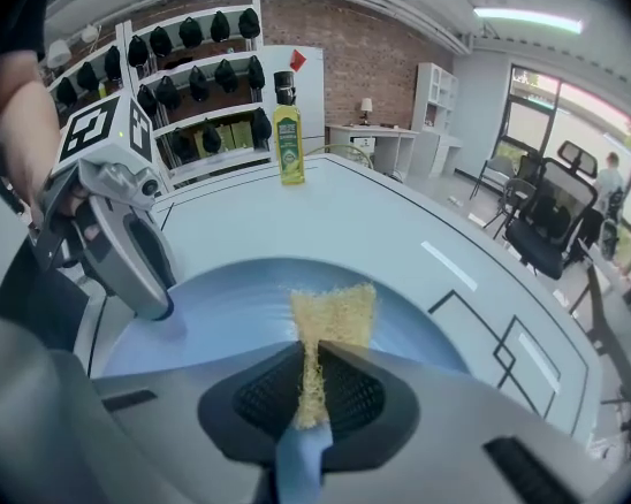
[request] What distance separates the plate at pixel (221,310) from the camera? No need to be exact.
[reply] I'd say 136 millimeters.
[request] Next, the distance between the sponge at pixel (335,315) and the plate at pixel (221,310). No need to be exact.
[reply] Around 99 millimeters, point to point.
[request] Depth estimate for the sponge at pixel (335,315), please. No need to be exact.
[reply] Approximately 112 millimeters.
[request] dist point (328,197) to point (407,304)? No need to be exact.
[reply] Around 231 millimeters, point to point.
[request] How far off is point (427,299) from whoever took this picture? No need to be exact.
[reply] Roughly 148 millimeters.
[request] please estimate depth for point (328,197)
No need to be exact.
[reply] It's 299 millimeters away.
